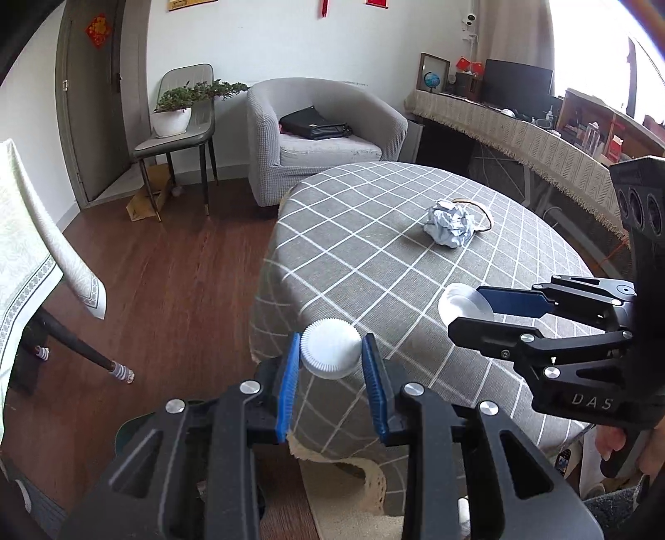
(1) please estimate depth for the point at x=427, y=180
Round it.
Solution: approx. 39 cm
(2) depth of the point at x=181, y=161
Round it.
Solution: approx. 135 cm
(3) distance from camera to the point at x=317, y=114? Round it.
Solution: approx. 124 cm
(4) Can you tell how far the point at x=500, y=128 is from the camera? Round it.
Solution: approx. 81 cm
(5) Tell me how far into the scene the point at x=255, y=321 sits, measured from the camera. Round it.
Solution: approx. 28 cm
(6) distance from the point at x=317, y=114 to the point at x=427, y=180? Round it.
Solution: approx. 116 cm
(7) Tell me which of the point at x=405, y=141 and the point at x=522, y=331 is more distant from the lens.
Solution: the point at x=405, y=141
(8) Distance of the point at x=522, y=331 relative to the point at x=255, y=321? Round it.
Solution: approx. 26 cm
